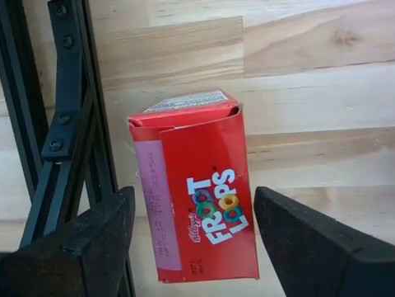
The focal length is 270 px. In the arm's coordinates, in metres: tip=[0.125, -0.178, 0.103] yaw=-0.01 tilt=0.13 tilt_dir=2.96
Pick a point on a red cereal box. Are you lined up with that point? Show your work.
Red cereal box: pixel (198, 198)
Where the gripper would land: (195, 197)
Offset right in the image: about 0.002 m
Offset up in the image: about 0.005 m
Image right, in the arm's axes = (cos(yaw), sin(yaw)) = (cos(-0.01), sin(-0.01)) = (1.000, -0.010)
Image up, in the arm's axes = (-sin(yaw), cos(yaw)) = (0.010, 1.000)
Move = offset right * image right + offset up * image up = 0.002 * (1.000, -0.010) + 0.005 * (0.010, 1.000) = (0.002, 0.005) m
Target = tip + move = (0.125, -0.178) + (0.002, 0.005) = (0.127, -0.173) m
Length of the move = sqrt(0.002^2 + 0.005^2) = 0.005 m
Lined up (within 0.02 m)? 0.005 < 0.02, so yes
